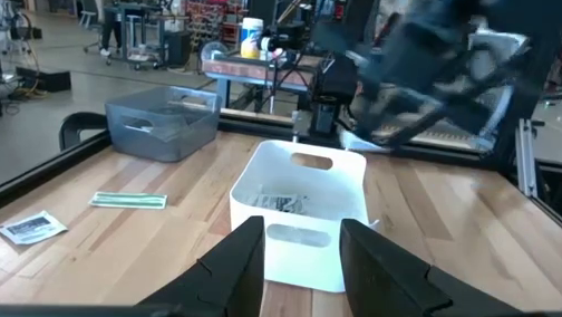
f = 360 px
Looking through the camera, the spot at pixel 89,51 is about 486.4 cm away.
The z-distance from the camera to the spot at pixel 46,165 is 49.8 cm.
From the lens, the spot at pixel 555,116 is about 367.1 cm away.
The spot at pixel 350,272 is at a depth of 9.4 cm.
